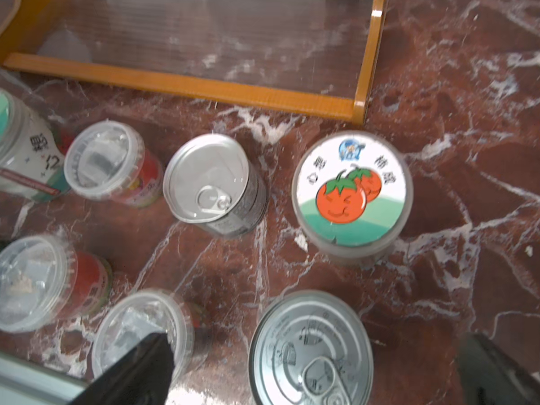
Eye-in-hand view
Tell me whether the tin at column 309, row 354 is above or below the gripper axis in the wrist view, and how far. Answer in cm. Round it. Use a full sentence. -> The TCP, moving up or down in the tool frame to center on the tin at column 309, row 354, needs to go 9 cm down.
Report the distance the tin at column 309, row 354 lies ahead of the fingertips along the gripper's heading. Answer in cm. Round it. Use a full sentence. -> Along where the gripper points, the separation between its tips and the tin at column 309, row 354 is 6 cm.
